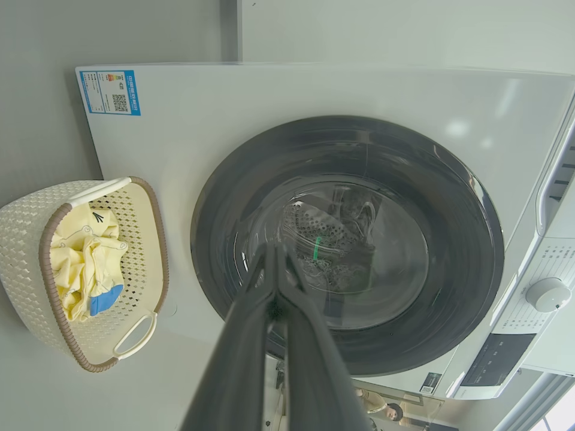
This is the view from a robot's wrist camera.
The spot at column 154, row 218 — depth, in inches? 21 inches
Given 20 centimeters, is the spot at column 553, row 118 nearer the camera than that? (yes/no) no
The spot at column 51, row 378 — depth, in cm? 50 centimeters
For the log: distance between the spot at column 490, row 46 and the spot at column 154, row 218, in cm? 92 centimeters
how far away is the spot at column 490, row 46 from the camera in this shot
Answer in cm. 76 centimeters
